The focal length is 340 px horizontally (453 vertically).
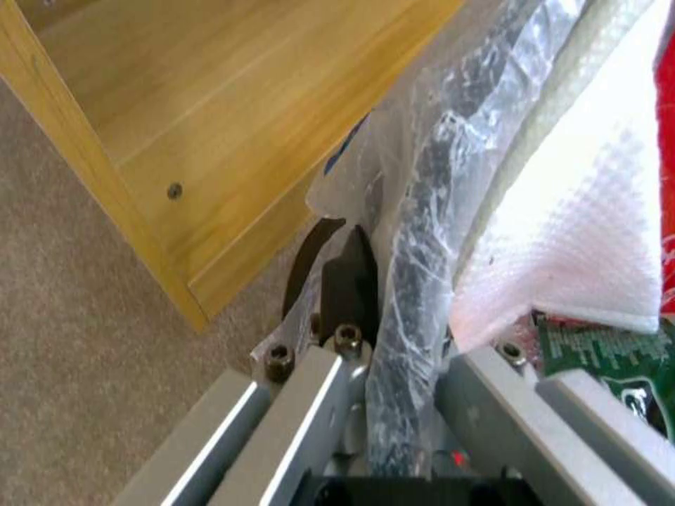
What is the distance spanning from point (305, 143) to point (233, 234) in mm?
106

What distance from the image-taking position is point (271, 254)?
1.325ft

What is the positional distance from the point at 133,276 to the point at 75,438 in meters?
0.132

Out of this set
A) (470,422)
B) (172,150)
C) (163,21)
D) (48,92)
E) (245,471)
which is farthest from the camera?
(163,21)

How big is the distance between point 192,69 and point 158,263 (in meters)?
0.196

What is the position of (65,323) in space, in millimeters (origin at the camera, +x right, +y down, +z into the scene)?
(-293, 55, 366)

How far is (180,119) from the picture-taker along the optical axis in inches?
13.81

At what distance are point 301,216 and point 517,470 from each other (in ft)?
1.139

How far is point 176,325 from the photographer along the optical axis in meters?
0.379

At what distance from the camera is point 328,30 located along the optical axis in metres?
0.420

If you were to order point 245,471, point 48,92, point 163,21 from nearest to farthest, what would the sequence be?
point 245,471 < point 48,92 < point 163,21

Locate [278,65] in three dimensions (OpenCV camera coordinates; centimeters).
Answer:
(-6.7, -16.2, 39.0)

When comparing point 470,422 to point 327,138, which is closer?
point 470,422

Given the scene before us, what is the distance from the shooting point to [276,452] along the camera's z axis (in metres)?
0.066

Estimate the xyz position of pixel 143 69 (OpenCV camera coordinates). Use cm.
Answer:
(-20.6, -14.9, 36.4)

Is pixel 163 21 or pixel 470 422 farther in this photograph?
pixel 163 21

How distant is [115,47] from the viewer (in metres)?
0.367

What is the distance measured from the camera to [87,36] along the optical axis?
36.6 cm

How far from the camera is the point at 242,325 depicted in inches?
15.29

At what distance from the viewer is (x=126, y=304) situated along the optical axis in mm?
379

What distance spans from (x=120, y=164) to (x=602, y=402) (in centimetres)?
37.8

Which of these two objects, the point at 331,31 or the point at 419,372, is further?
the point at 331,31

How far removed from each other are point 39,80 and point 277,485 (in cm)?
15.6
